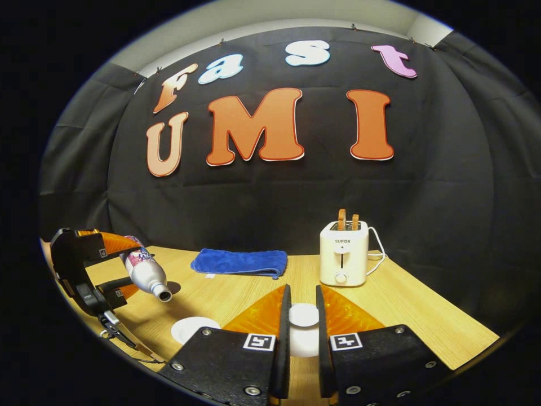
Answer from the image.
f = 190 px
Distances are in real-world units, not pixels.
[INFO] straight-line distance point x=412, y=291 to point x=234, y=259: 58.1 cm.
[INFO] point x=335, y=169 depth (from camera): 55.7 cm.
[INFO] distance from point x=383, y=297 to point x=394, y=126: 60.1 cm.
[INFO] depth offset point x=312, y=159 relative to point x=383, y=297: 27.9 cm.
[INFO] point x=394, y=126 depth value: 45.9 cm.
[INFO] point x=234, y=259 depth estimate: 62.6 cm.
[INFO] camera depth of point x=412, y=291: 27.1 cm.
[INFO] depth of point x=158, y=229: 77.4 cm.
